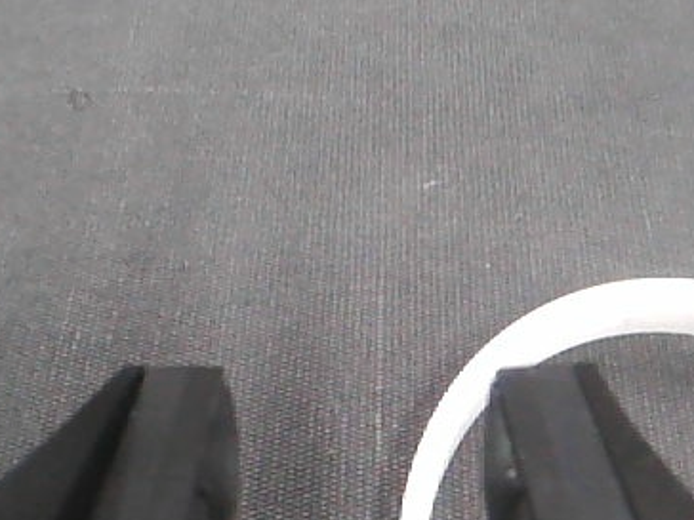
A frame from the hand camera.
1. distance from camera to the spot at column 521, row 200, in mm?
323mm
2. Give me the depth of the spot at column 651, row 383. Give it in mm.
292mm
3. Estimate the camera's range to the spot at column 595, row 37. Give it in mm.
359mm
